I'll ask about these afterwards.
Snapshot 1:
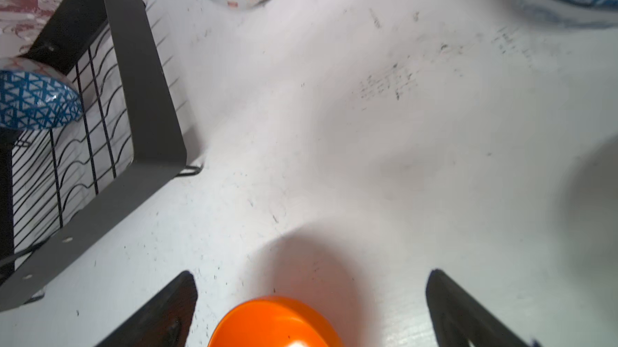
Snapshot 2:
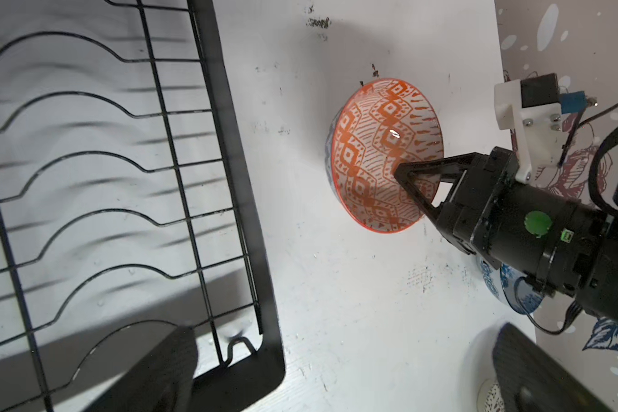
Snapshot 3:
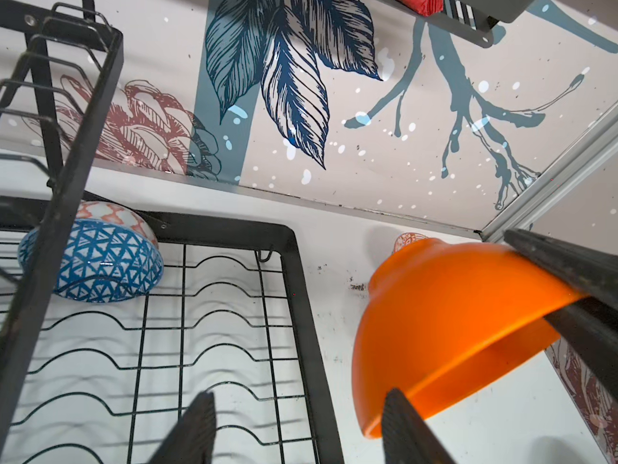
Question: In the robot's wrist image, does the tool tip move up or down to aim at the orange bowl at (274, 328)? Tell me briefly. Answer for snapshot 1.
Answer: It's down.

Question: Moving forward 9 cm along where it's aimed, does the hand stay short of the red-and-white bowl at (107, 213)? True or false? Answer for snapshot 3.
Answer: True

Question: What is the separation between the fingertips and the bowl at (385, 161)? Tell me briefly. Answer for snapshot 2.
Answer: Roughly 20.5 cm.

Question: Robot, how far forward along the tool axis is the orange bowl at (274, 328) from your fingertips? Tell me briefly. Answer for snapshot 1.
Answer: 4.4 cm along the approach axis.

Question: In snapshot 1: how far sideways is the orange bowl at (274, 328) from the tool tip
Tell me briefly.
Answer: Roughly 2.7 cm left.

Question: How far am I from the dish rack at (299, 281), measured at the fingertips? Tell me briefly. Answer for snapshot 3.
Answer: roughly 28.4 cm

